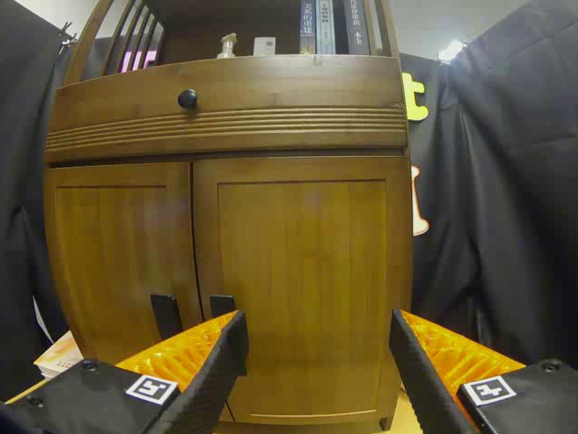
**At what distance from the camera does the surface at (x=489, y=230) appear?**
As far as I can tell, the surface at (x=489, y=230) is 88.2 centimetres from the camera.

**What's the z-distance of the surface at (x=359, y=9) from the camera?**
The depth at the surface at (x=359, y=9) is 45.3 centimetres.

**Say whether the surface at (x=209, y=42) is located less than 100 centimetres from the camera that shot this.**
yes

**Distance of the surface at (x=470, y=274) from the lens?**
In camera coordinates, the surface at (x=470, y=274) has a depth of 96.5 centimetres.

